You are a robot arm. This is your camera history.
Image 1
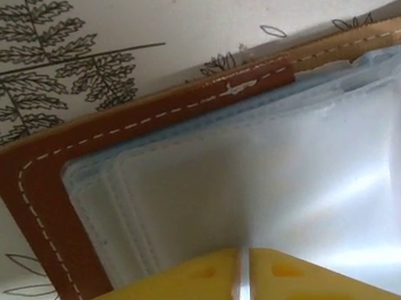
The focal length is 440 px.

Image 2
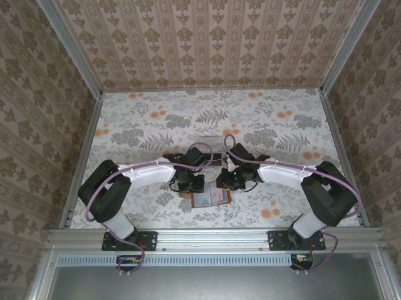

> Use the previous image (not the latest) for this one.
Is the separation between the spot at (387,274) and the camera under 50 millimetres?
no
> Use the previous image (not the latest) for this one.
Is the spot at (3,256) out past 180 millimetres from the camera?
no
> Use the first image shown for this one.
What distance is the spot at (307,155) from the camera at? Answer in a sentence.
The camera is separated from the spot at (307,155) by 88 millimetres.
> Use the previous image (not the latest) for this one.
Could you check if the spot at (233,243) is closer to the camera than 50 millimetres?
no
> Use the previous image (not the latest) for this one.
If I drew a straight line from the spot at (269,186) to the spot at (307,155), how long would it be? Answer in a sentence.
The distance separating the spot at (269,186) and the spot at (307,155) is roughly 10 millimetres.
